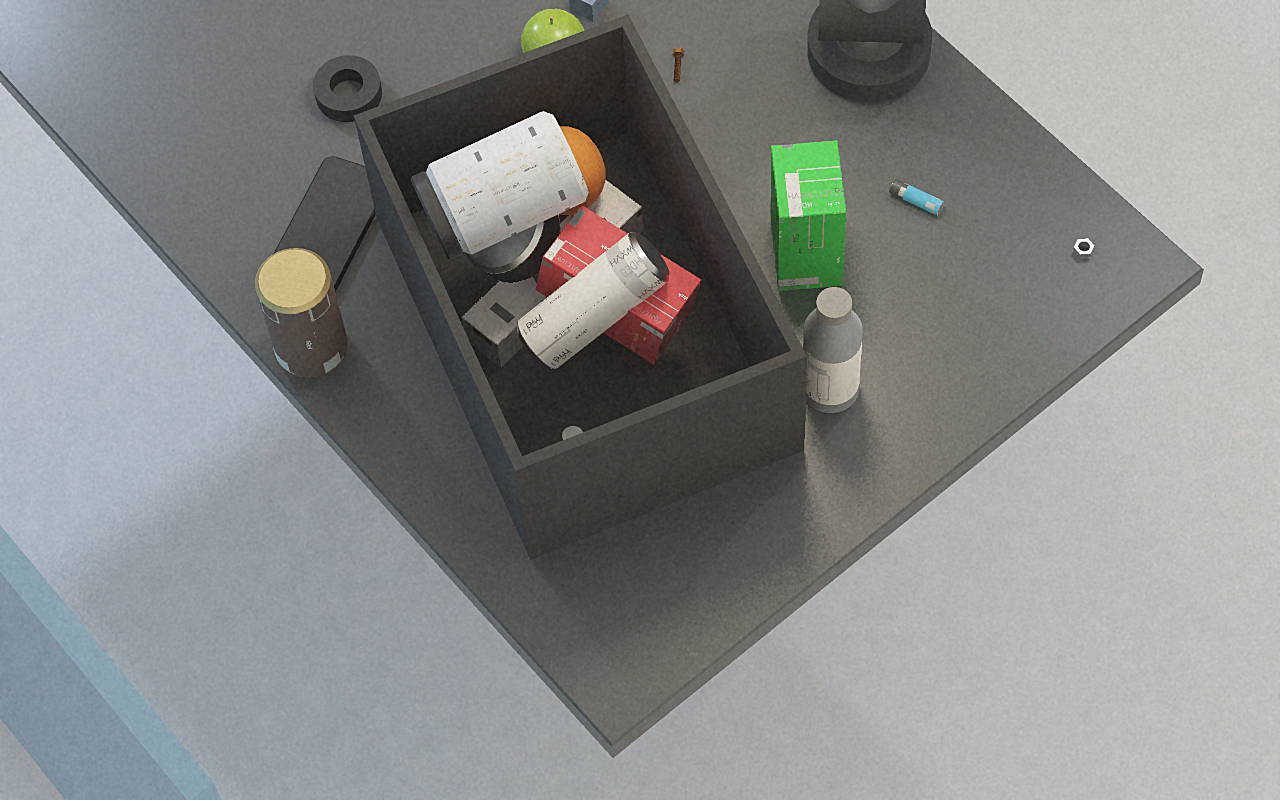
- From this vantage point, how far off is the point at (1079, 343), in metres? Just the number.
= 2.54
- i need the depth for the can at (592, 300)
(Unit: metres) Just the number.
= 2.42
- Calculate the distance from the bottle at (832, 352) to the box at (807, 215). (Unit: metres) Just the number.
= 0.13
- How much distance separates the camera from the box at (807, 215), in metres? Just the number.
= 2.47
